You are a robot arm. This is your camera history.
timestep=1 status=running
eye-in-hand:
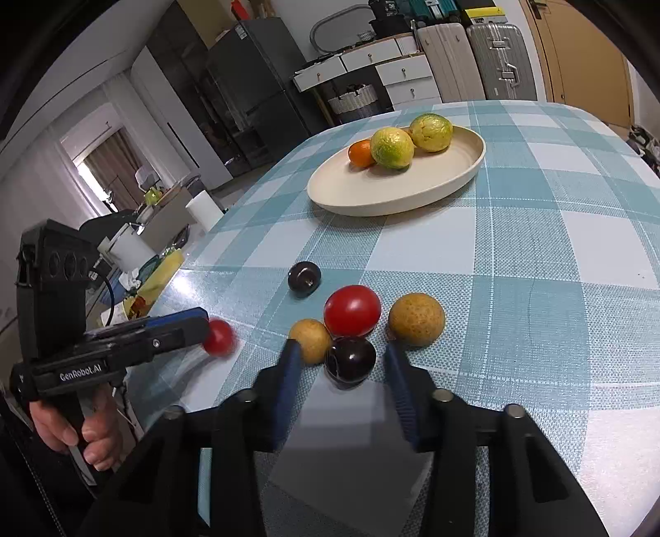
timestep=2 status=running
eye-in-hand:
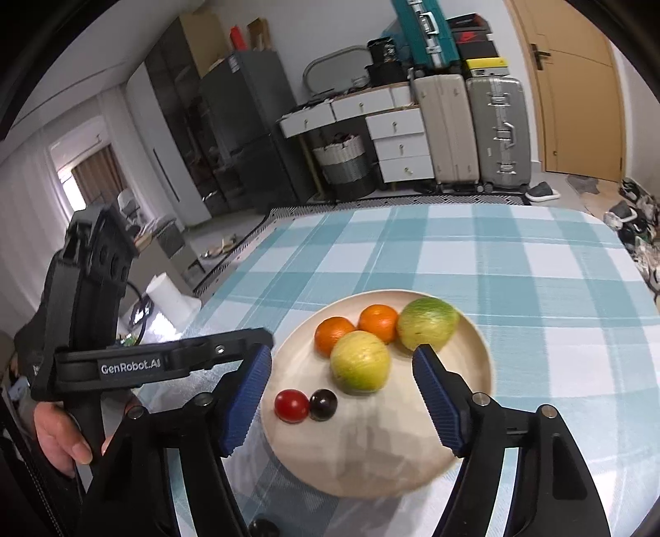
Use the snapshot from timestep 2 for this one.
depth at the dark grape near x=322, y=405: 0.189 m
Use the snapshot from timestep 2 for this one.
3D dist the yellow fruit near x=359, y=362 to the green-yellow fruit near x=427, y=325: 0.061 m
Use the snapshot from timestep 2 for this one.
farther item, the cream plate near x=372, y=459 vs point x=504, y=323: point x=504, y=323
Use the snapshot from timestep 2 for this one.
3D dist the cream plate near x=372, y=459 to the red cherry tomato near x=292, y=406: 0.077 m
